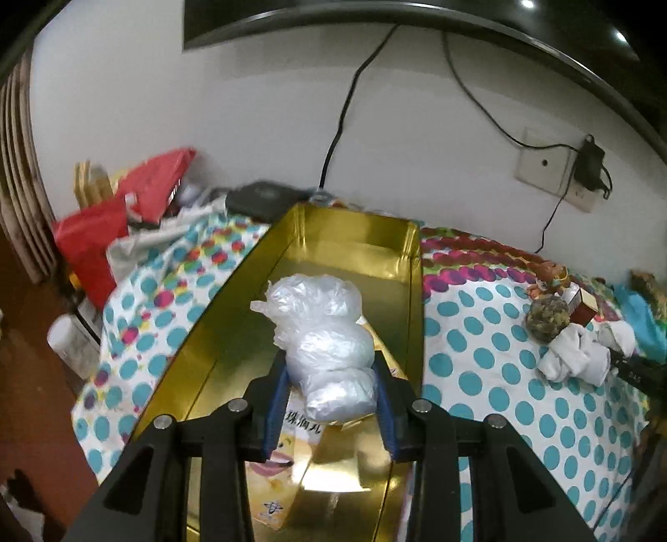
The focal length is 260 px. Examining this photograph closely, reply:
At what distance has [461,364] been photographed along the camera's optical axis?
20.3 centimetres

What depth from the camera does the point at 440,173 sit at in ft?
1.097

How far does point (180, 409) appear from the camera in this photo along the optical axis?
0.149 meters

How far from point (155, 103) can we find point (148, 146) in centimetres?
12.2

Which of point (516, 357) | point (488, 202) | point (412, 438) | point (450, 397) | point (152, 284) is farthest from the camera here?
point (488, 202)

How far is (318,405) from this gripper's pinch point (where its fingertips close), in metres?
0.045

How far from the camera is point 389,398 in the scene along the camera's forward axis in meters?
0.082

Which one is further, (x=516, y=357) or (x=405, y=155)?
(x=405, y=155)

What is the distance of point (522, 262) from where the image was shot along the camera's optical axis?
320 millimetres

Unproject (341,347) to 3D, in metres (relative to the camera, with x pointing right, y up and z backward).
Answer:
(0.005, -0.022, -0.094)

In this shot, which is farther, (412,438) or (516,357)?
(516,357)

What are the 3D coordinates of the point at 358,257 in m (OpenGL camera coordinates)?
(0.035, 0.036, -0.305)

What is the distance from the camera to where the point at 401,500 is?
89 millimetres

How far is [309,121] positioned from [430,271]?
29.3 cm

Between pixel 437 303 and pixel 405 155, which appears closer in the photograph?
pixel 437 303

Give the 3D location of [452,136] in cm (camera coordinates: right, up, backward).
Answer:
(17.7, 21.6, -29.0)

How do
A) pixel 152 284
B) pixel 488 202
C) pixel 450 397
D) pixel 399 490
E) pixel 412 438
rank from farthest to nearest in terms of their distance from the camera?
1. pixel 488 202
2. pixel 152 284
3. pixel 450 397
4. pixel 399 490
5. pixel 412 438

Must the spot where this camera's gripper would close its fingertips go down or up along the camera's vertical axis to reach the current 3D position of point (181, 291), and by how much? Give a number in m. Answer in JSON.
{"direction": "up", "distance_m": 0.030}

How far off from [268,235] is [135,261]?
0.742 feet

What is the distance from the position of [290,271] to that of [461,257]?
231 millimetres

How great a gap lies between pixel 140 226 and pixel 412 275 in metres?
0.433

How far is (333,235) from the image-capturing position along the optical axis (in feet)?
1.042

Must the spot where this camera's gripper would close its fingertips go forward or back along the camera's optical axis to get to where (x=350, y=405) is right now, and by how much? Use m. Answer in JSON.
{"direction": "back", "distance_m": 0.046}

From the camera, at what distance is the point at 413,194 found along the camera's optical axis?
0.372m

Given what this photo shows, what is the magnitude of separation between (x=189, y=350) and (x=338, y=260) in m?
0.198

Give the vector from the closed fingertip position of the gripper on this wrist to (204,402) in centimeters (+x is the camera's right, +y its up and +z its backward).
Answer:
(-9.7, -5.4, -3.7)

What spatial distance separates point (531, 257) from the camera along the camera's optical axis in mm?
333
